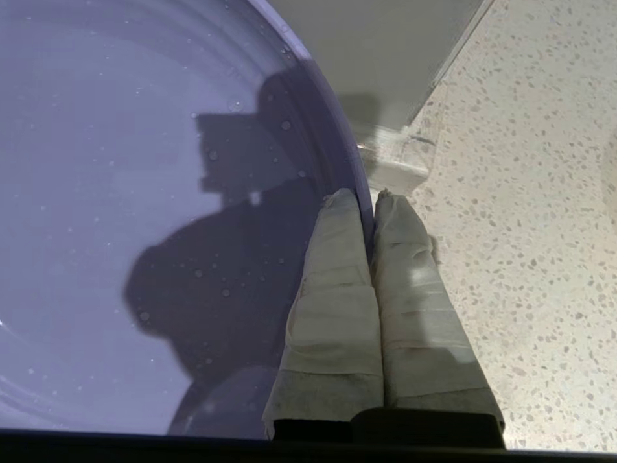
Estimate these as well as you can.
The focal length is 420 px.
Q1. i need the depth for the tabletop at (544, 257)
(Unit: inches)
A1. roughly 8.9in

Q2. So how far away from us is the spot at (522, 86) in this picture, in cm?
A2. roughly 24.4cm

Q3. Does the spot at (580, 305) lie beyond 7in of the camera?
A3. yep

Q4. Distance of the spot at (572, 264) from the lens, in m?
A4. roughly 0.227m

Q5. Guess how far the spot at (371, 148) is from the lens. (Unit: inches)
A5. roughly 7.6in

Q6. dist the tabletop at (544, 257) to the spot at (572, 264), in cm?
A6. roughly 1.6cm

